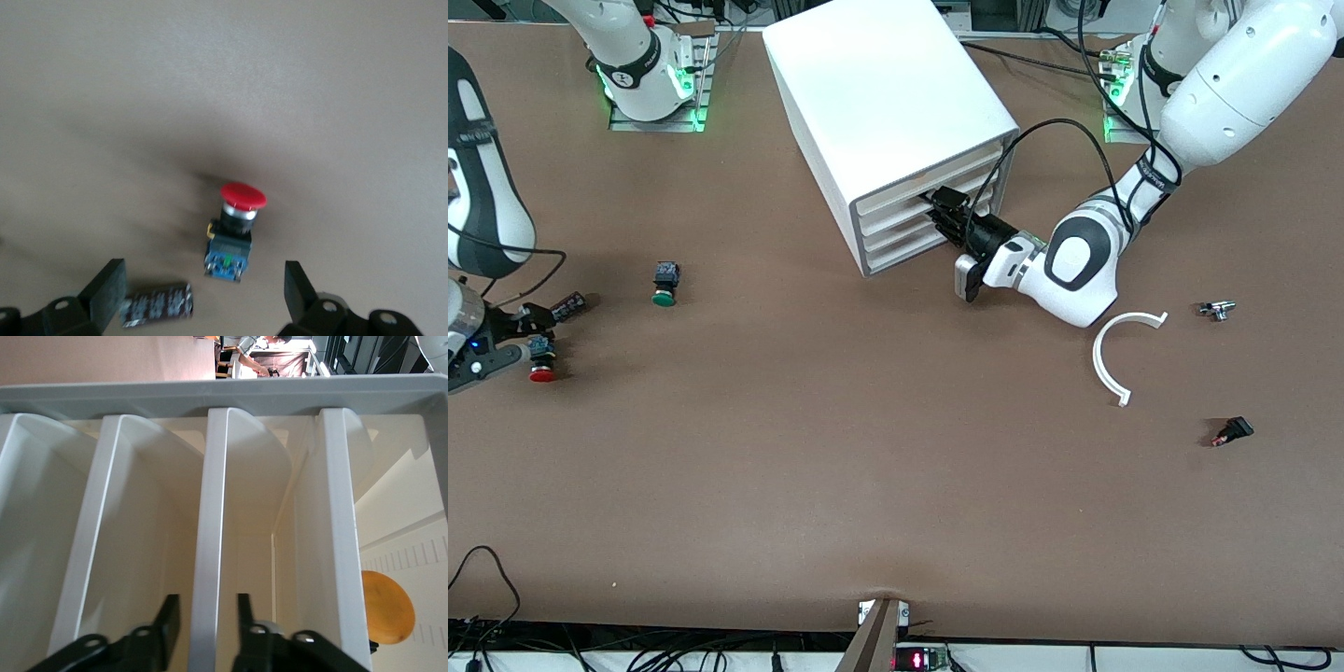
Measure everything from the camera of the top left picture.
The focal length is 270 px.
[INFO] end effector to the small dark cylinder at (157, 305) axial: 2.8in.
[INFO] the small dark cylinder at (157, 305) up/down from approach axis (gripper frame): Down by 2.8in.
